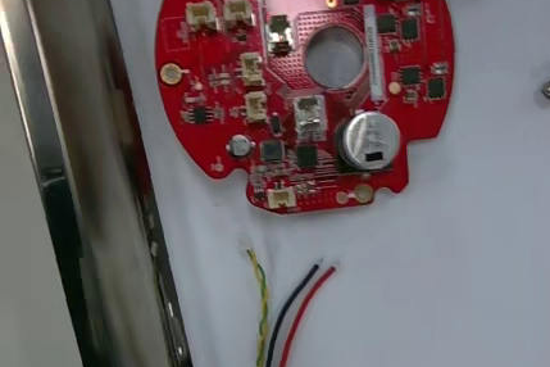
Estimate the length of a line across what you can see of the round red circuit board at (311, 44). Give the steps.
True size: about 9.0 cm
Edges: (155, 62), (452, 29)
Apparent size = sqrt((452 - 155)^2 + (62 - 29)^2) = 299 px
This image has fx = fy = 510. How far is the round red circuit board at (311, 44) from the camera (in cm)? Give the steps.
Distance from the camera = focal length * true size / apparent size = 510 * 9.0 / 299 = 15.4 cm
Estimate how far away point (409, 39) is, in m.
0.152
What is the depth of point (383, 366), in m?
0.174
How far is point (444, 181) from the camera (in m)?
0.161
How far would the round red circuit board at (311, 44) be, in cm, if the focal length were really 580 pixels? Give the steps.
Distance from the camera = focal length * true size / apparent size = 580 * 9.0 / 299 = 17.5 cm
